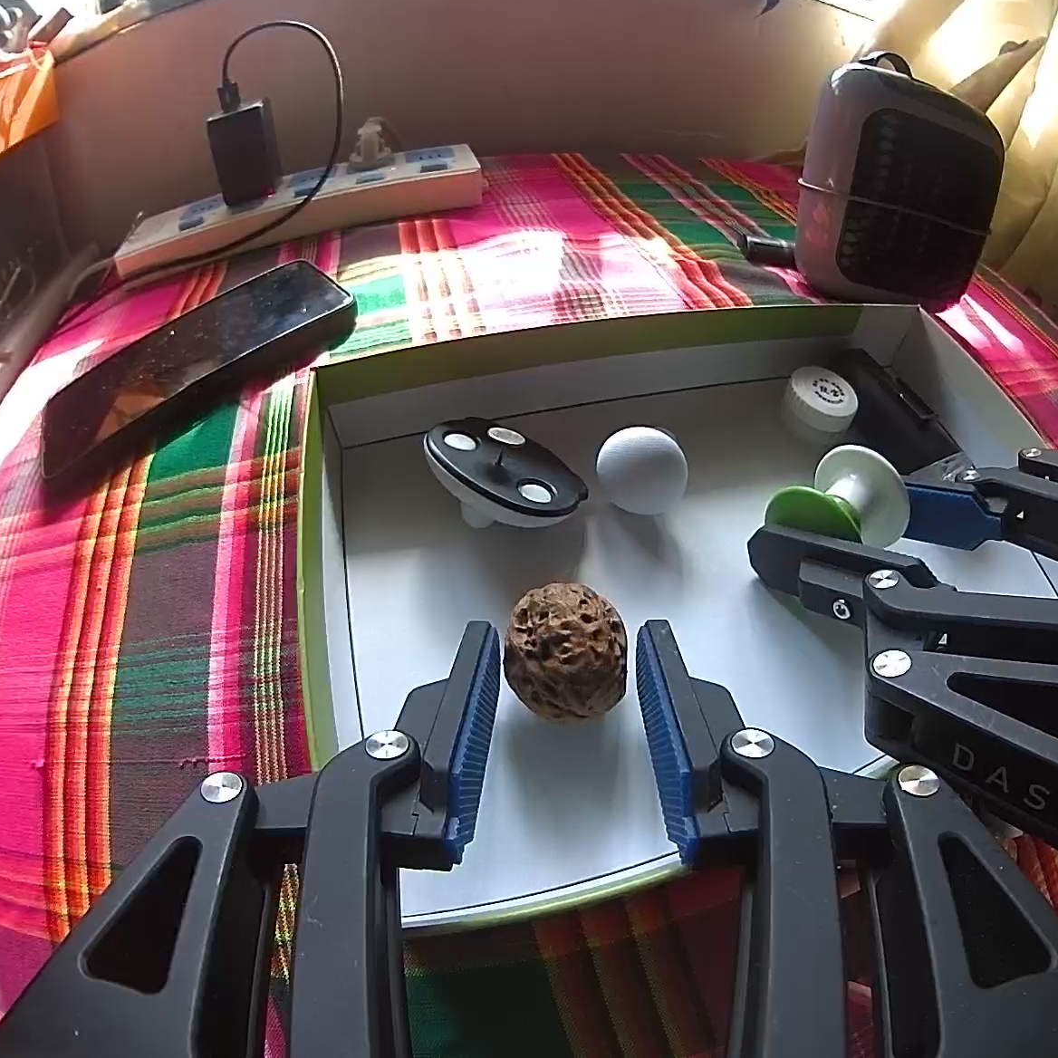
Does the wrinkly brown walnut measure less than 6.3 centimeters from side to side? Yes or no? Answer: Yes.
